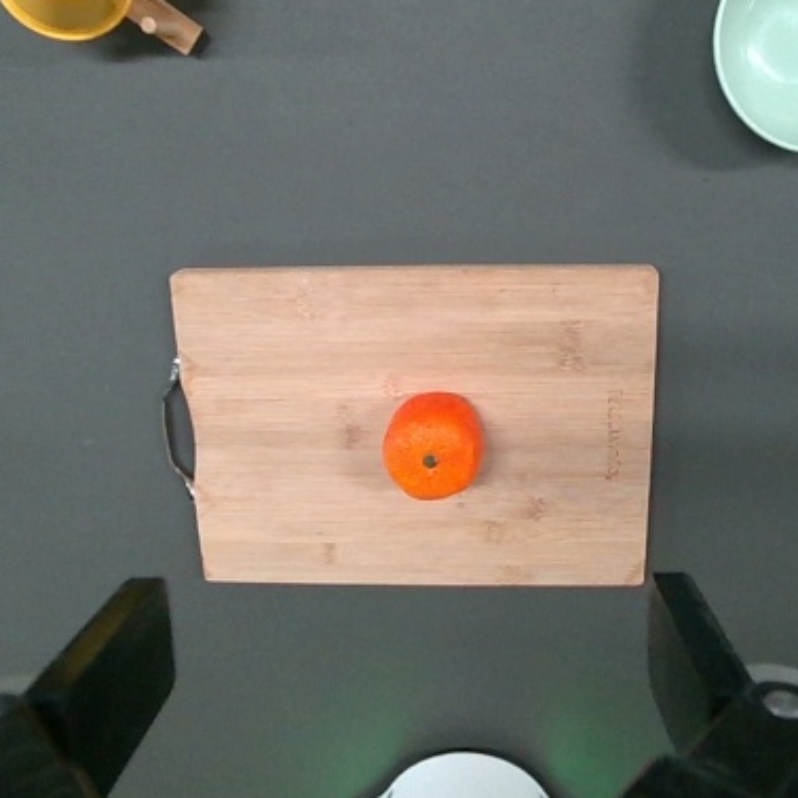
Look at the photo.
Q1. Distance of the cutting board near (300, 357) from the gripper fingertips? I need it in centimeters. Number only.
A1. 42.0

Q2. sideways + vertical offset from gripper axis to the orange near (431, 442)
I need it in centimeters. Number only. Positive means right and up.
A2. [-1.1, -4.7]

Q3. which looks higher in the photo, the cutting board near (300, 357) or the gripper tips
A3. the cutting board near (300, 357)

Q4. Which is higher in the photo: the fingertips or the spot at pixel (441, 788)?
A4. the fingertips

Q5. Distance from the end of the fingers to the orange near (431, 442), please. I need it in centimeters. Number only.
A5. 35.8

